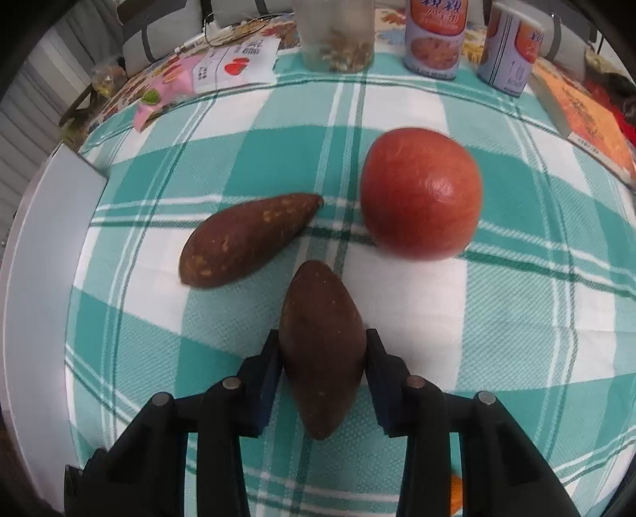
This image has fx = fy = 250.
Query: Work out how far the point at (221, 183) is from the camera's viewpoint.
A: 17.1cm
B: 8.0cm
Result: A
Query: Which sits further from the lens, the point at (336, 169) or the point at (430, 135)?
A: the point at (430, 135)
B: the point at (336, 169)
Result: B
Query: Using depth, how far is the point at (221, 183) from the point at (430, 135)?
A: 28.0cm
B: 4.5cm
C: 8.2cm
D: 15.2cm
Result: D
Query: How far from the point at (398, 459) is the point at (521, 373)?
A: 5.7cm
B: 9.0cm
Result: B
